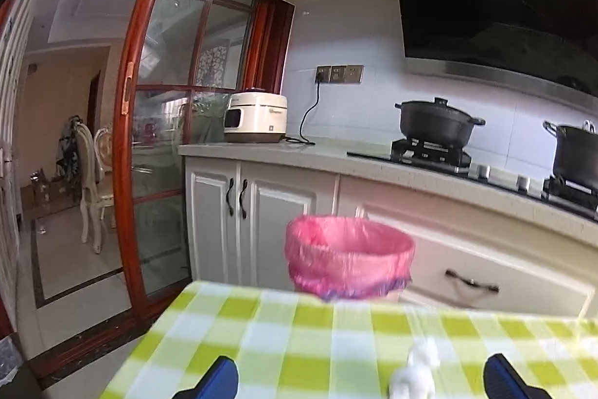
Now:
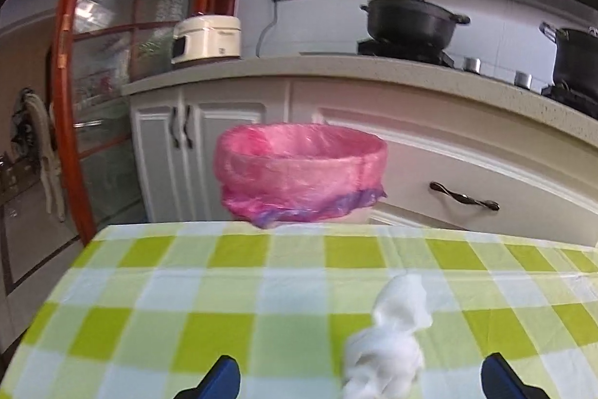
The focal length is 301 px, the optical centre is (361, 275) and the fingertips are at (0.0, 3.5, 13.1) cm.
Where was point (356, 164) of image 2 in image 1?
[393, 261]
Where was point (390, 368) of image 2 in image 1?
[416, 385]
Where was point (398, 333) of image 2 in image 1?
[420, 368]
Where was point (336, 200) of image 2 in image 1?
[378, 286]
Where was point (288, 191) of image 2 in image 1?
[346, 277]
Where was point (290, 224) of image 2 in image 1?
[346, 300]
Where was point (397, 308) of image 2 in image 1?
[421, 355]
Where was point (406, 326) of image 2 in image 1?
[426, 366]
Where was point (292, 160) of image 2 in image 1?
[351, 255]
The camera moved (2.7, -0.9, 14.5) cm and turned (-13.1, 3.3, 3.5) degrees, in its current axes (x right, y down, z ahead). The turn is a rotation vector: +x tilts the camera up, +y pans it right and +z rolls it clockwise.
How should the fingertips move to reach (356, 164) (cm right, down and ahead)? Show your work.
Same point in image 1: (393, 261)
Lens distortion: too large to triangulate
Estimated depth ~ 33.5 cm
Right of the camera ~ -0.6 cm
Down from the camera ~ -12.9 cm
From the fingertips = (right, down, depth) - fingertips = (-0.6, -12.9, 33.5) - (0.0, 3.5, 13.1) = (-0.6, -16.4, 20.4) cm
Is that point where the fingertips would close? no
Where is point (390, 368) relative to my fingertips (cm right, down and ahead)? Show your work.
Same point in image 1: (416, 385)
Lens distortion: too large to triangulate
Estimated depth ~ 14.9 cm
Right of the camera ~ 1.5 cm
Down from the camera ~ 4.8 cm
From the fingertips = (right, down, depth) - fingertips = (1.5, 4.8, 14.9) - (0.0, 3.5, 13.1) = (1.5, 1.3, 1.8) cm
Is that point where the fingertips would close? maybe
